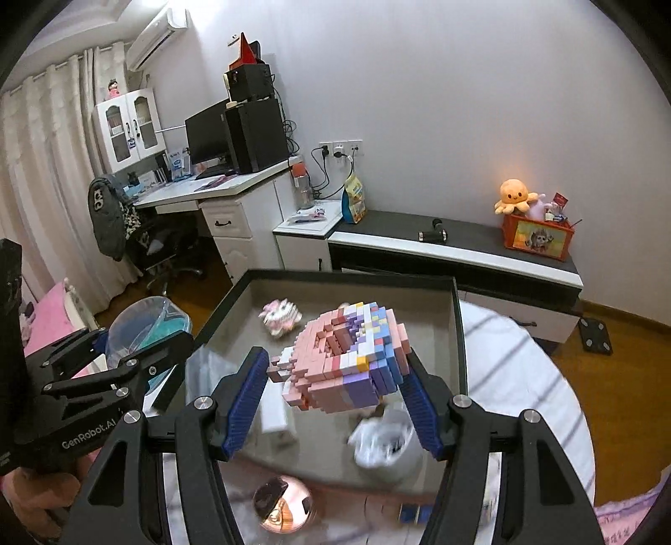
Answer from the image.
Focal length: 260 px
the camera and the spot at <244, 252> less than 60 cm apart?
no
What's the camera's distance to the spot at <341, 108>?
106.6 cm
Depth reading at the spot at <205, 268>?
192.5 cm
